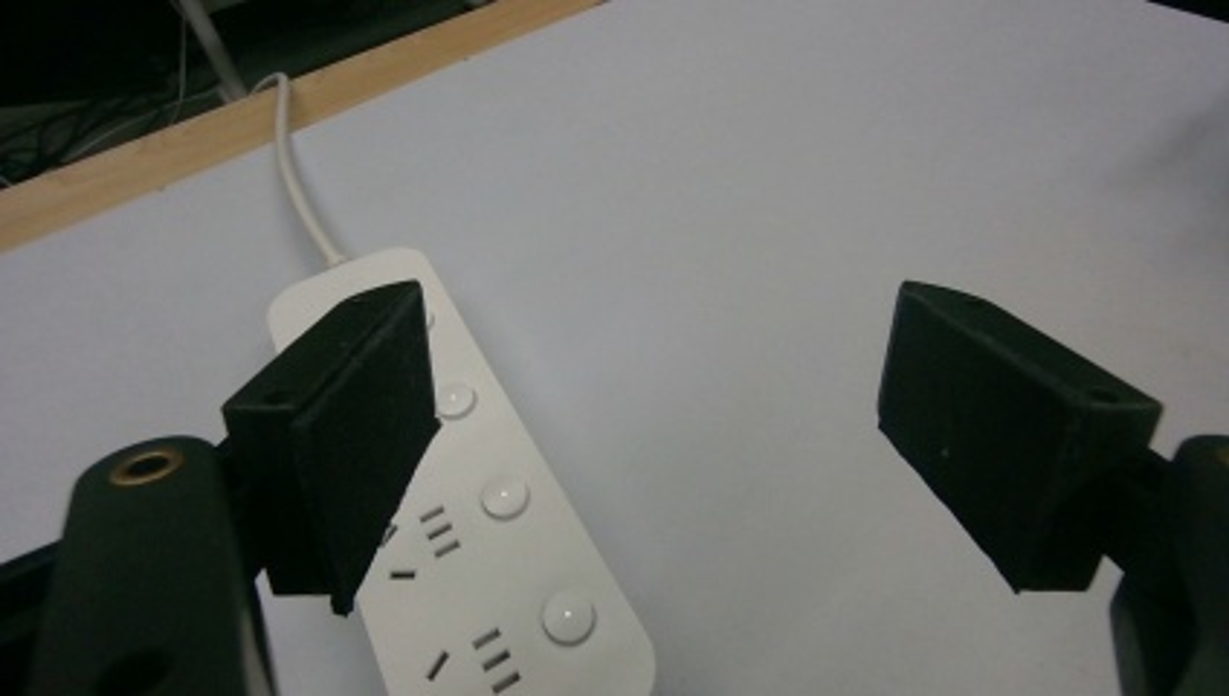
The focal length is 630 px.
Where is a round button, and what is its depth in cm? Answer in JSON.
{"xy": [569, 616], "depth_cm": 17.4}
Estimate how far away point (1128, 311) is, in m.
0.280
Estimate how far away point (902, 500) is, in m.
0.230
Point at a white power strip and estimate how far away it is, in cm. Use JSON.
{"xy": [494, 601], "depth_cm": 17.9}
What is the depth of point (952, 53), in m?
0.429
